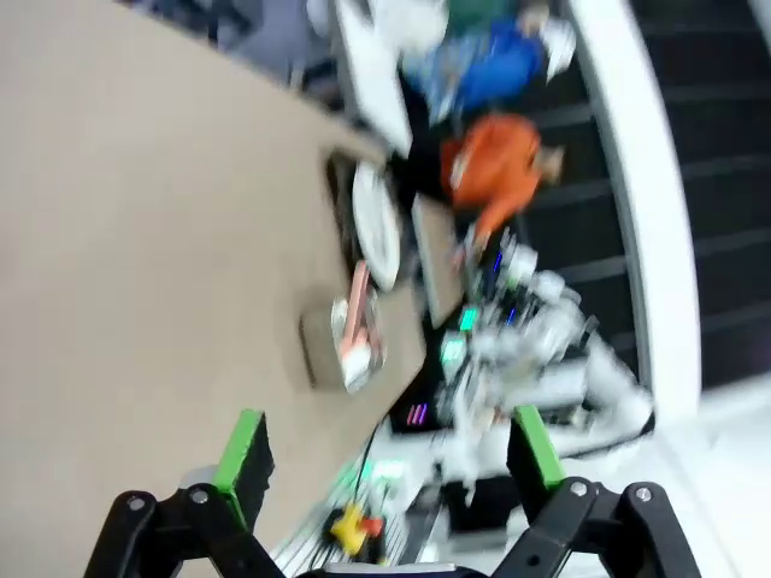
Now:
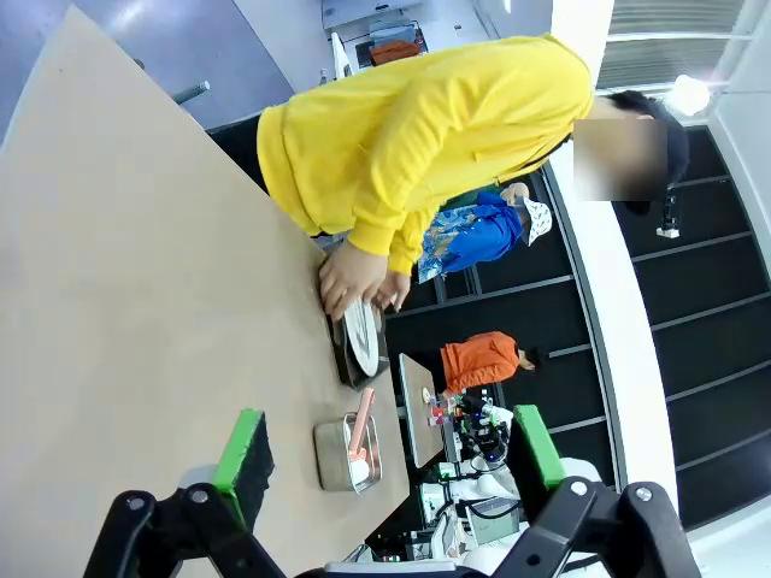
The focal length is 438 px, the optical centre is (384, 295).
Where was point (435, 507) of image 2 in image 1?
[455, 365]
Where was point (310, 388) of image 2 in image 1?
[293, 272]
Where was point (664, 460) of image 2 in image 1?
[687, 316]
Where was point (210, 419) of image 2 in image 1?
[157, 350]
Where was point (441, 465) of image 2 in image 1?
[463, 315]
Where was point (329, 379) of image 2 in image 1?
[319, 256]
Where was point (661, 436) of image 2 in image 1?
[685, 291]
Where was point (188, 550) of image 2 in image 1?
on the gripper
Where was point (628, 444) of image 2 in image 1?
[651, 296]
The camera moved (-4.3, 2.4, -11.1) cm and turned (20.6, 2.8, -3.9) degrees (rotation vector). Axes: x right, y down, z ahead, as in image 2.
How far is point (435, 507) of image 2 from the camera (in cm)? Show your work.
Same point in image 1: (455, 365)
Lens distortion: too large to triangulate
Estimated depth: about 200.7 cm
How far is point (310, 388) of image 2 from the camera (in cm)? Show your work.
Same point in image 1: (293, 272)
Lens distortion: small
Without the rotation = (293, 272) rotated by (-20.6, -2.8, 3.9) degrees = (262, 427)
Parallax in x = 262 - 310 = -48 px
Pixels from centre = 262 - 384 = -122 px
Depth = (focal length * move right - pixels from centre * move ahead) / parallax = (438 * (-4.3) - (-122) * (-11.1)) / (-48) = (-1883.4 - 1354.2) / (-48) = -3237.6 / (-48) = 67.5 cm
